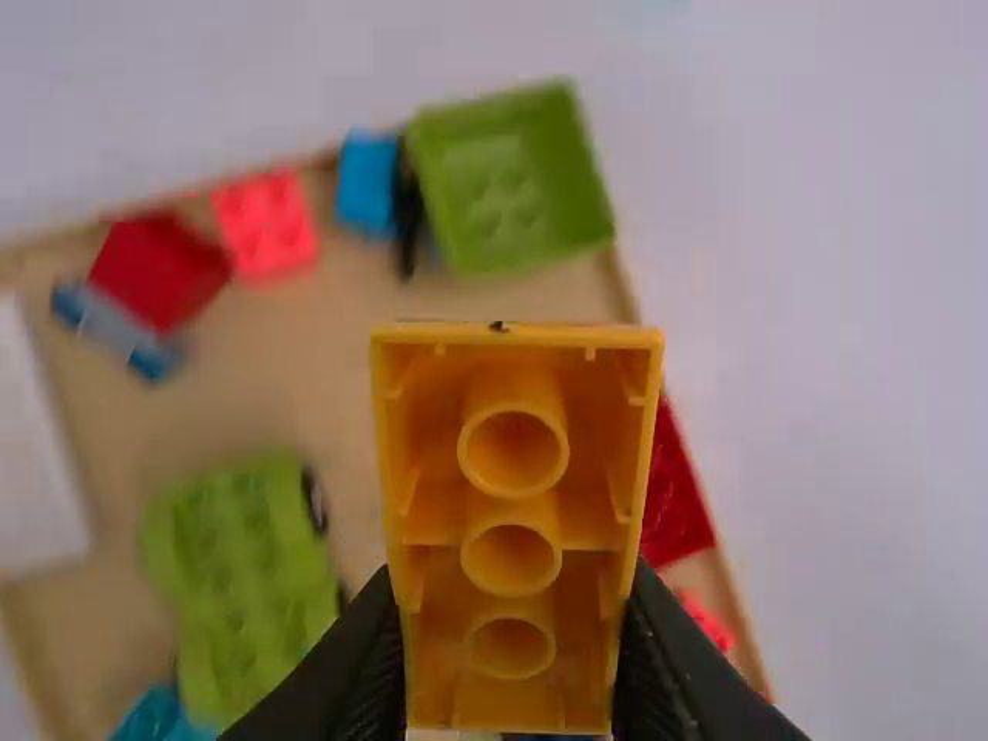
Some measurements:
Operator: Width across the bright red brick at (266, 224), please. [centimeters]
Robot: 3.4 cm
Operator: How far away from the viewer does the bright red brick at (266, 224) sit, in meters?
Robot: 0.226 m
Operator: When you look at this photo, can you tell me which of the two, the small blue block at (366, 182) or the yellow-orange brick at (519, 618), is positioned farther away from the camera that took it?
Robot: The small blue block
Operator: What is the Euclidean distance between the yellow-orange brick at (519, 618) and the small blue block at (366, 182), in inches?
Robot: 7.2 in
